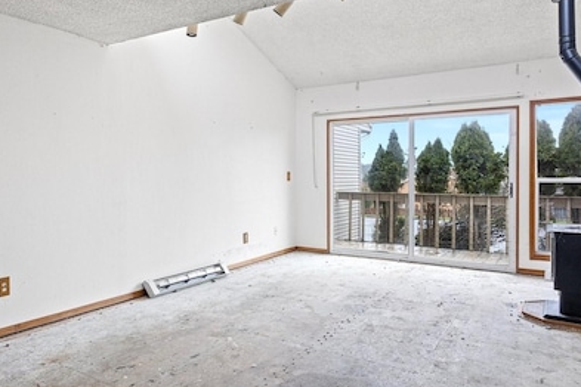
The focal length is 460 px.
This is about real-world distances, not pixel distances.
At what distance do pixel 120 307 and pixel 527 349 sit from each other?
2.92 meters

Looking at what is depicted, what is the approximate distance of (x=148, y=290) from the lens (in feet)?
13.4

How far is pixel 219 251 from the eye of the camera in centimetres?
511

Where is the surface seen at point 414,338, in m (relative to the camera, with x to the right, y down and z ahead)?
(0.80, 0.96, 3.26)

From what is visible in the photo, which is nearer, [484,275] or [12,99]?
[12,99]

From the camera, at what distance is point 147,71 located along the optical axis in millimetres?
4111

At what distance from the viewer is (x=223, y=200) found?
5158mm

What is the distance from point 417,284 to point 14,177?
12.4 feet

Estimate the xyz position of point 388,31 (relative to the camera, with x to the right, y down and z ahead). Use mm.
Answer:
(986, -1685, 4923)

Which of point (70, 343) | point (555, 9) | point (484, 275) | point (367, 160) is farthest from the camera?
point (367, 160)

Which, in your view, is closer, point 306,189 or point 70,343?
point 70,343

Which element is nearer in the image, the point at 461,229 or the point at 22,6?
the point at 22,6

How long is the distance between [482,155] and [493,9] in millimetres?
1727

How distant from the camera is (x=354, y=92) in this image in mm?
6111

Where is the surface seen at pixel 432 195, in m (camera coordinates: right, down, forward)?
(1.67, 0.02, 5.88)

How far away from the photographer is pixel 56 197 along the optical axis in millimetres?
3304

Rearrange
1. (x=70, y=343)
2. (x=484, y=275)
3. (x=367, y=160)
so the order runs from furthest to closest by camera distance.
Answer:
(x=367, y=160) → (x=484, y=275) → (x=70, y=343)

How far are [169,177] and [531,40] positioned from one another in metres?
3.78

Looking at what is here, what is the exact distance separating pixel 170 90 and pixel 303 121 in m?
2.50

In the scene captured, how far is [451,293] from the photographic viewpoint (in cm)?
450

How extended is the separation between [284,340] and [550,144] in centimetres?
369

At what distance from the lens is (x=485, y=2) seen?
434cm

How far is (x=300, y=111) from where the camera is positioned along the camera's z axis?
6.52 metres
